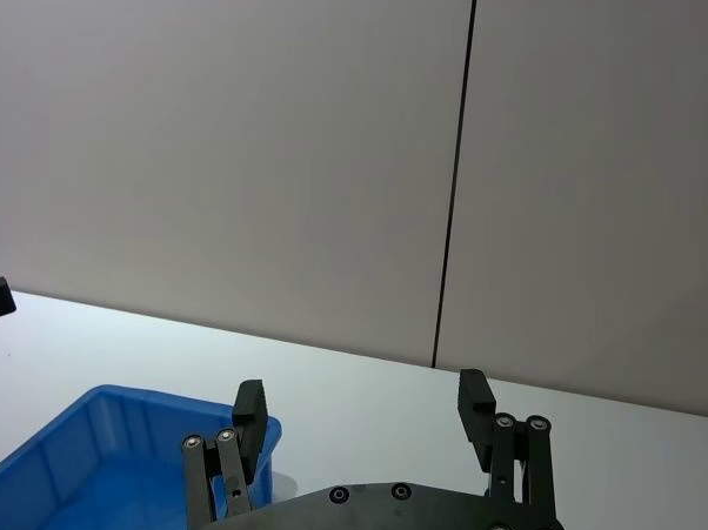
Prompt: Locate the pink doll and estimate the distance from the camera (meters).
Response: Not in frame.

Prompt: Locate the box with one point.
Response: (81, 461)

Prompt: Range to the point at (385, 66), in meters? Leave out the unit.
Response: 0.466

